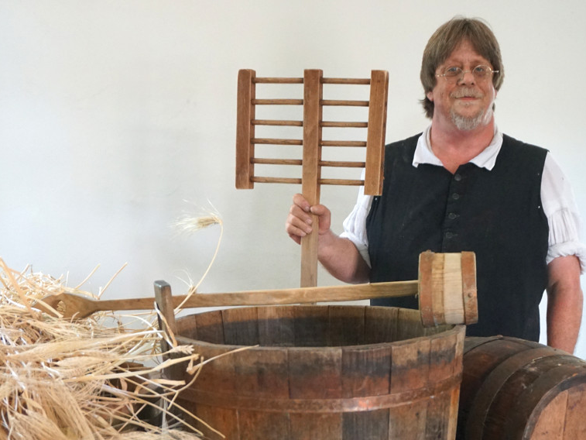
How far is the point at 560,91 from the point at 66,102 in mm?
2102

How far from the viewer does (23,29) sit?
2.54 m

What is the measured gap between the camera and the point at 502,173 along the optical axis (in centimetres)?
196

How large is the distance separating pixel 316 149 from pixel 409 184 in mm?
494

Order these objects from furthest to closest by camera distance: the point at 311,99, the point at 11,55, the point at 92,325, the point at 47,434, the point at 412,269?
the point at 11,55 → the point at 412,269 → the point at 311,99 → the point at 92,325 → the point at 47,434

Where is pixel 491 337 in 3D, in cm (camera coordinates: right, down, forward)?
(45, 26, 140)

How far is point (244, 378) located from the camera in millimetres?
958

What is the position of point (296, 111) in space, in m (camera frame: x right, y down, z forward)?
(0.01, -0.46, 2.63)

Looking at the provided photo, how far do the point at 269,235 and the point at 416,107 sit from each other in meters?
0.84

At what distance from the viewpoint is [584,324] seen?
2798mm

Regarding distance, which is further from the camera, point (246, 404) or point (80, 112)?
point (80, 112)

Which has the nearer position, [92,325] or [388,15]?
[92,325]

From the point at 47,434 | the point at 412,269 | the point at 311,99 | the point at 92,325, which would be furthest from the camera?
the point at 412,269

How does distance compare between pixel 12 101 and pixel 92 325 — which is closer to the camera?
pixel 92 325

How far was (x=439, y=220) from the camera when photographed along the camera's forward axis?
1990mm

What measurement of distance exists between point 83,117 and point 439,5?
157 centimetres

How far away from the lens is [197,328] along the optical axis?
1291 mm

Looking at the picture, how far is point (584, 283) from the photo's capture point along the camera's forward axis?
2.77 m

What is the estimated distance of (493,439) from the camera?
1.20 metres

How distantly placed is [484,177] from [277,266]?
1.04 m

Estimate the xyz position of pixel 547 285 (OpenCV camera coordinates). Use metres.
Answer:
(0.81, 0.21, 2.00)

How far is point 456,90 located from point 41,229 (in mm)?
1767

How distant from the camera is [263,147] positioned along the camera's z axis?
262 centimetres
